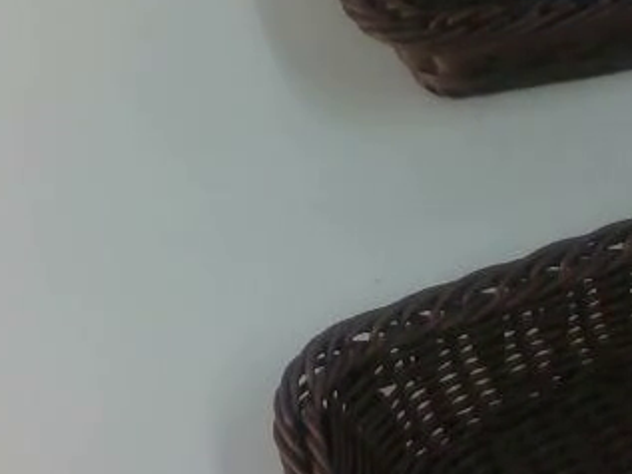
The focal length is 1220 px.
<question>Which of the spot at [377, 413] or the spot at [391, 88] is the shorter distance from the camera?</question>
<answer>the spot at [377, 413]</answer>
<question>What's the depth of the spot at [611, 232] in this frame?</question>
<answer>40.8 cm</answer>
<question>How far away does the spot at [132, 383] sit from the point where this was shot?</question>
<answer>45.2 cm</answer>
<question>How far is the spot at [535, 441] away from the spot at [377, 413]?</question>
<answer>6.0 cm</answer>
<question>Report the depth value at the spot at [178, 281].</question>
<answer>47.5 cm</answer>
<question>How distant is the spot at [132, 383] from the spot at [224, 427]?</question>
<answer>3.9 cm</answer>
